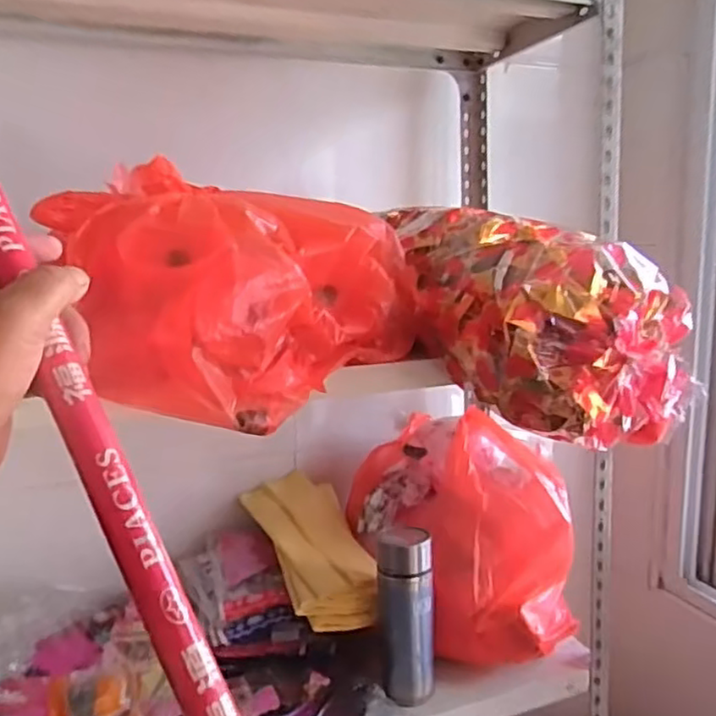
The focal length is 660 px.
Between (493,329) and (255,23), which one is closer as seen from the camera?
(493,329)

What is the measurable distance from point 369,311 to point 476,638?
16.89 inches

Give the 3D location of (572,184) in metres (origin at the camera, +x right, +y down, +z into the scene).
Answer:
(0.479, -0.388, 1.475)

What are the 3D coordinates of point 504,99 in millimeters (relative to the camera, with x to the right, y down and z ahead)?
(370, -651, 1664)

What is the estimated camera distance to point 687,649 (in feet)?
3.97

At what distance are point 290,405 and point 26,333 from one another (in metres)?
0.33

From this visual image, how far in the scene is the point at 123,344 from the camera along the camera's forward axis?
0.56 meters

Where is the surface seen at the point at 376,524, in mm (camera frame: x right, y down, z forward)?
(25, 230, 915)

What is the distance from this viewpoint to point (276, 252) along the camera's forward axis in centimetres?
57.1

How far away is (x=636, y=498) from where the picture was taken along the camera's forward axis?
124.2 centimetres

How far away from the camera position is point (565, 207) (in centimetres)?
147.8

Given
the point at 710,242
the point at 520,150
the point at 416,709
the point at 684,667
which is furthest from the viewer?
the point at 520,150

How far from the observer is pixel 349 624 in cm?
79.3

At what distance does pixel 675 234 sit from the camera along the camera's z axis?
3.805ft

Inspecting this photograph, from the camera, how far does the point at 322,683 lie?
2.424 ft

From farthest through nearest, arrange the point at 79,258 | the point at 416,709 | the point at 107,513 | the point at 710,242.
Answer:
the point at 710,242, the point at 416,709, the point at 79,258, the point at 107,513

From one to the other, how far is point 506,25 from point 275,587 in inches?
33.08

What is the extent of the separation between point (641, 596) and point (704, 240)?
656 millimetres

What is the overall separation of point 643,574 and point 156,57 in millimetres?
1207

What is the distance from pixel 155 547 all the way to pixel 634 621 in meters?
1.25

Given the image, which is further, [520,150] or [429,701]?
[520,150]

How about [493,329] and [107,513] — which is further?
[493,329]

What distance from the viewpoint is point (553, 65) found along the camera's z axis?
5.144 ft
